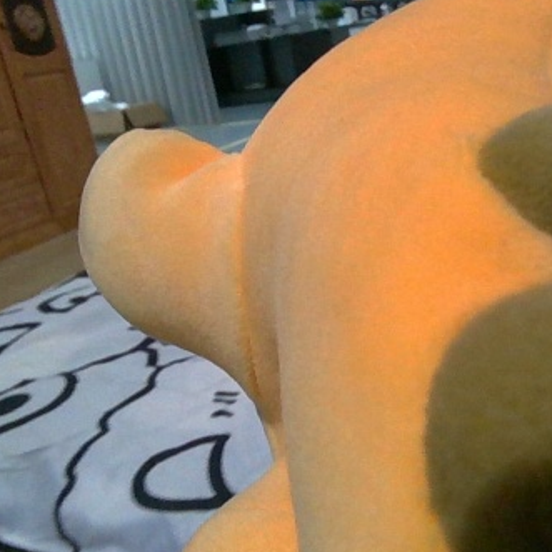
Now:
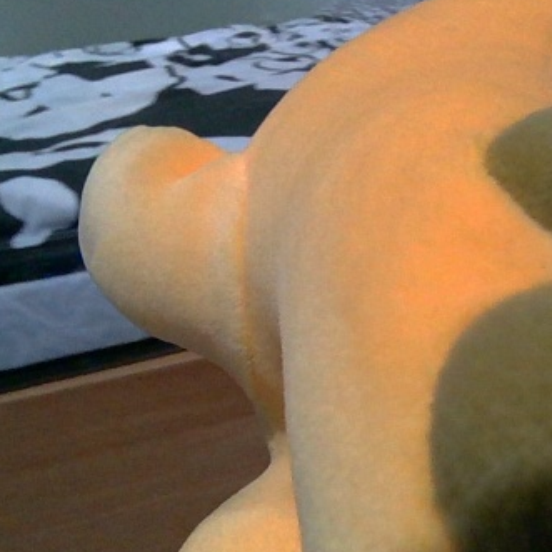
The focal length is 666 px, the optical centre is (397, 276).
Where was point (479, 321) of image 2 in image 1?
moved
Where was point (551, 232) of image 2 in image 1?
moved
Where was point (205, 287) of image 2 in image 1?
moved
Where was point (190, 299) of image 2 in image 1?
moved
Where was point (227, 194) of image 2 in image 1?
moved
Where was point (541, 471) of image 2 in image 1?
on the gripper
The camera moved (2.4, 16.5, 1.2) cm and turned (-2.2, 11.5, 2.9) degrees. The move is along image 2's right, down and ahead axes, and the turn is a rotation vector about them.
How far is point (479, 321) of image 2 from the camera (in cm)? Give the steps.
In image 1: it moved, so can't triangulate
Depth by eye: about 6.2 cm
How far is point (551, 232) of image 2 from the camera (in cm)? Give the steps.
In image 1: it moved, so can't triangulate
Depth by eye: about 6.6 cm
